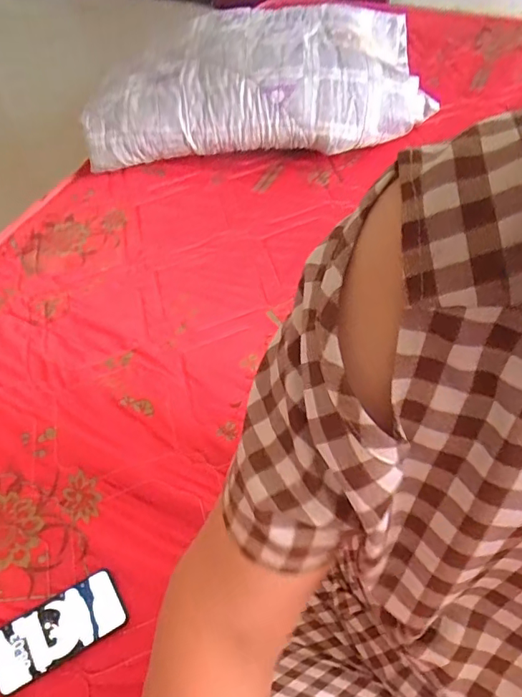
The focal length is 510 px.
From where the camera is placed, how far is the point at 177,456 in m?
0.715

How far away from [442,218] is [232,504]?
0.173 m

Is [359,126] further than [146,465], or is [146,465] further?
[359,126]

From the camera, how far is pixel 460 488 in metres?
0.219

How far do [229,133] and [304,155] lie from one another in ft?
0.517

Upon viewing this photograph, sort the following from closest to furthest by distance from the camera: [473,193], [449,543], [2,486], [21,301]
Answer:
[473,193]
[449,543]
[2,486]
[21,301]

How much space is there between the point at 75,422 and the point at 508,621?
0.643 m

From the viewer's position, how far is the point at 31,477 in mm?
698

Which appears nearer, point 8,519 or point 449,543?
point 449,543

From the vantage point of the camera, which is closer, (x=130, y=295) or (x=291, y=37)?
(x=130, y=295)

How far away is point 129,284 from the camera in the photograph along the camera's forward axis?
93.0cm

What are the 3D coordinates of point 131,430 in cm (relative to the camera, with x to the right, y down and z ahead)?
(-19.5, 12.4, 74.7)

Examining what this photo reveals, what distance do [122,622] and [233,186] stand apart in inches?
32.11

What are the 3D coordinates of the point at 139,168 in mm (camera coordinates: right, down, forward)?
(-259, -377, 1095)

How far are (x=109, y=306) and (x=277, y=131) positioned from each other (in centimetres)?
47.9

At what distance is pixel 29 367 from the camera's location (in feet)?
2.685

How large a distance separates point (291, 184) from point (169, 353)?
0.466m

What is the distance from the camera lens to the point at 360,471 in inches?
7.87

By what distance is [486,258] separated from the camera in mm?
187

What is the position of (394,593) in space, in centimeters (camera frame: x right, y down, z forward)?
(6.9, 12.6, 25.5)

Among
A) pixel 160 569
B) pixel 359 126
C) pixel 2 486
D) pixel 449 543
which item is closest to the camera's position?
pixel 449 543

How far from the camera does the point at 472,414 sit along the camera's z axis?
209mm

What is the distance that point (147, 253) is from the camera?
96.5 centimetres
